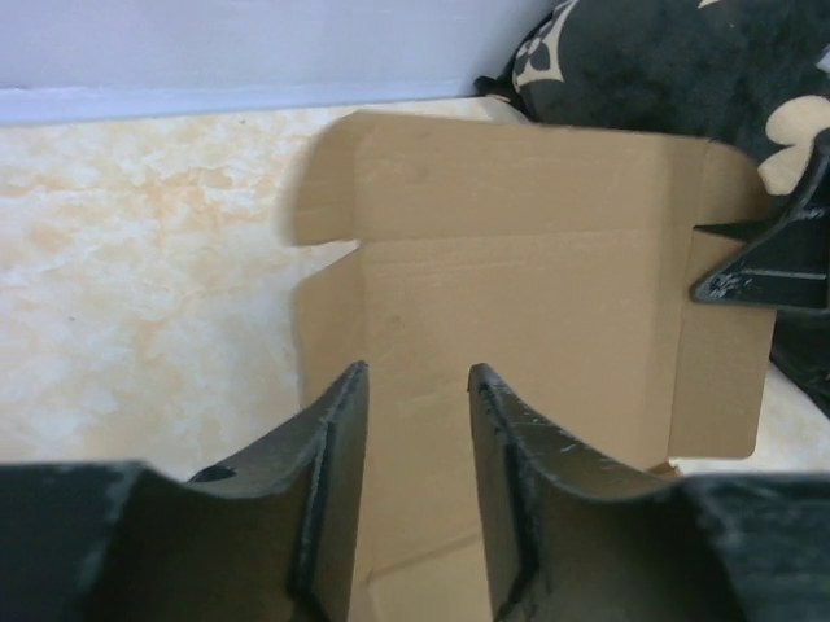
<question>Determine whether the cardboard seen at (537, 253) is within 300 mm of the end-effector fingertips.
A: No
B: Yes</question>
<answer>B</answer>
